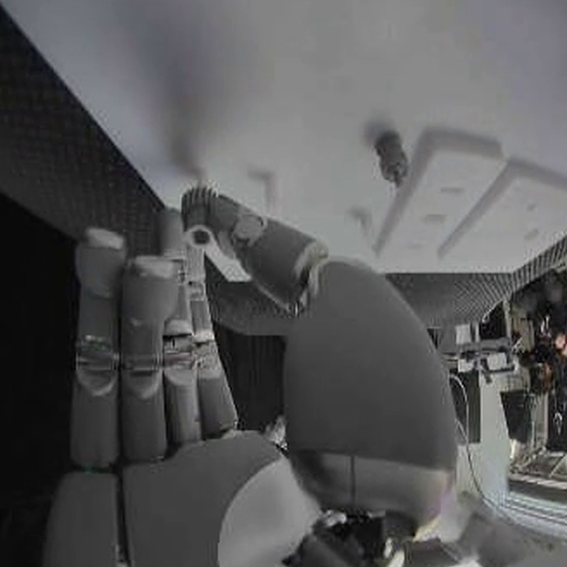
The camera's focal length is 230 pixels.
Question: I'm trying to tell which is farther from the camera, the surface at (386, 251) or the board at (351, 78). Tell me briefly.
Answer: The surface at (386, 251), by depth.

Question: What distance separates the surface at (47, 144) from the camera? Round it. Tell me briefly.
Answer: Roughly 0.08 meters.

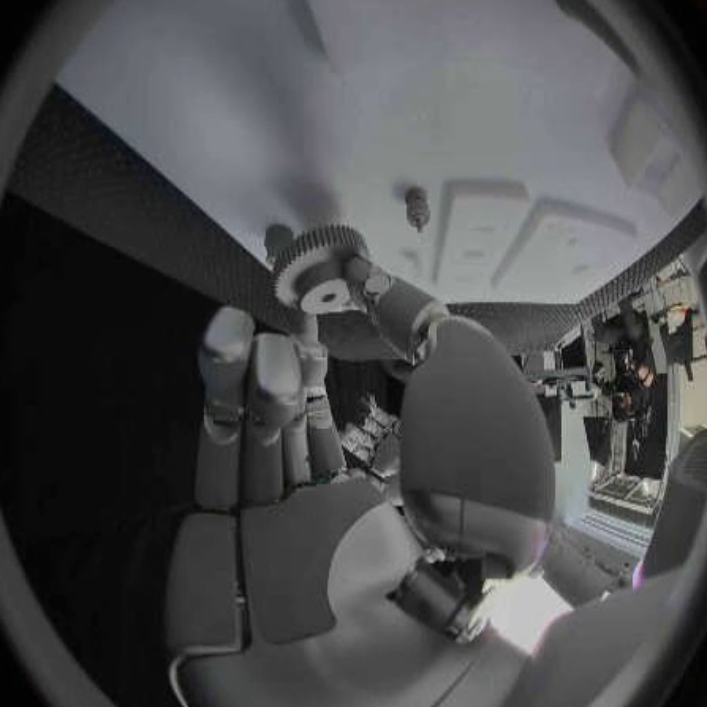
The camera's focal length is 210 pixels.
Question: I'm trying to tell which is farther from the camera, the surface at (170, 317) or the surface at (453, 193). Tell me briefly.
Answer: The surface at (170, 317), by depth.

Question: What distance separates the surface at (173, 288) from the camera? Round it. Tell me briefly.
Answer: Roughly 0.46 meters.

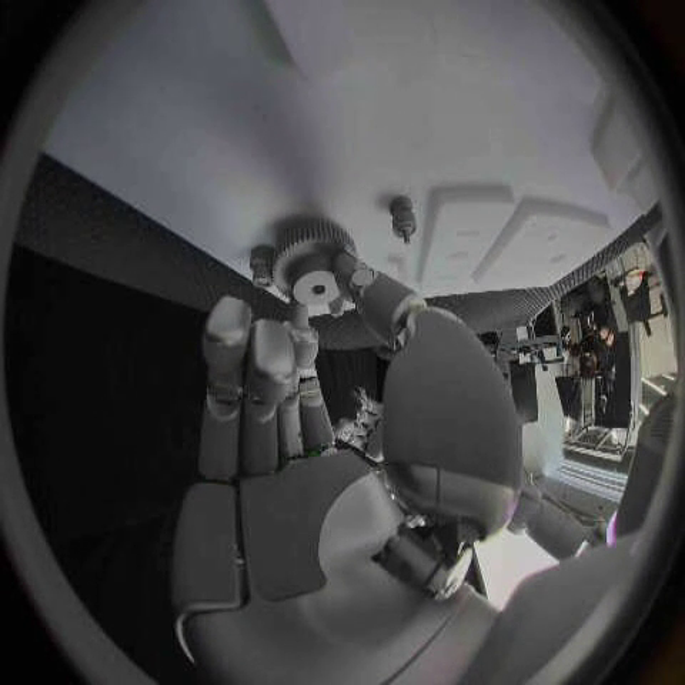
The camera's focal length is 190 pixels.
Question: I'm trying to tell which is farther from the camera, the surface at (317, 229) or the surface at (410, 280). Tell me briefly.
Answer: The surface at (410, 280), by depth.

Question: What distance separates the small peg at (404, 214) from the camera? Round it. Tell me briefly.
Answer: Roughly 0.09 meters.

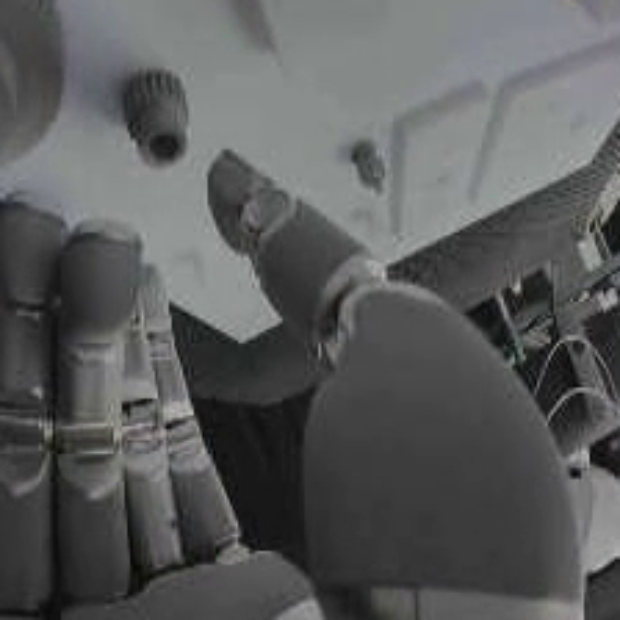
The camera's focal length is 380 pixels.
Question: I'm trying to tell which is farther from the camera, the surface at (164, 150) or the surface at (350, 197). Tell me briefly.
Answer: The surface at (350, 197), by depth.

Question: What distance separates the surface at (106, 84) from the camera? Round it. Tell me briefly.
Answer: Roughly 0.10 meters.

